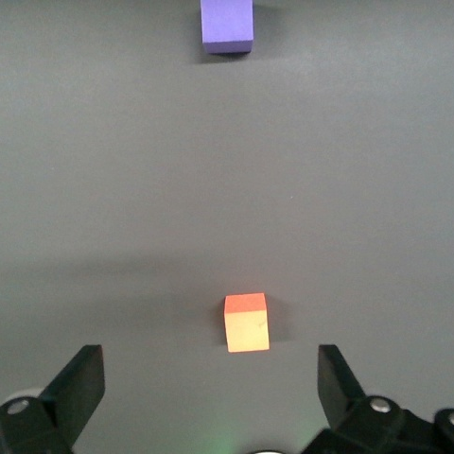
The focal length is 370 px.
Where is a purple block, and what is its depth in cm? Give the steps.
Location: (228, 33)
Edges: (202, 26), (253, 26)
Span in pixels = 253 - 202 = 51 px
Actual span: about 6.1 cm
Distance = focal length * actual span / span in pixels = 370 * 6.1 / 51 = 44.3 cm
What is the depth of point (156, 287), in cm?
58.3
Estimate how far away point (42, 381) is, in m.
0.632
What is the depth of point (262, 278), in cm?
57.4
